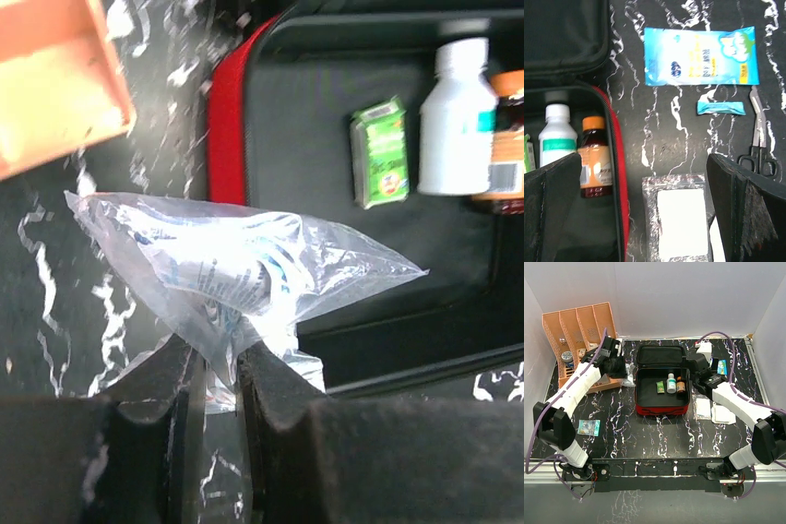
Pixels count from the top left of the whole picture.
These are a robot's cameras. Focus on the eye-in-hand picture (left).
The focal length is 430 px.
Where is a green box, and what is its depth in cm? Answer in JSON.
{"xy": [381, 149], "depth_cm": 29.2}
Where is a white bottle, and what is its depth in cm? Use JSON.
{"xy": [457, 121], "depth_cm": 28.2}
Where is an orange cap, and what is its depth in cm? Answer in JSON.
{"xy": [515, 83], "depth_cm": 29.4}
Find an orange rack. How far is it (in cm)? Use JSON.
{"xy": [5, 89], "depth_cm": 25.6}
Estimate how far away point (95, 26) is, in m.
0.196
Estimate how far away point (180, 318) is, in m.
0.144
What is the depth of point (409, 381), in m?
0.283
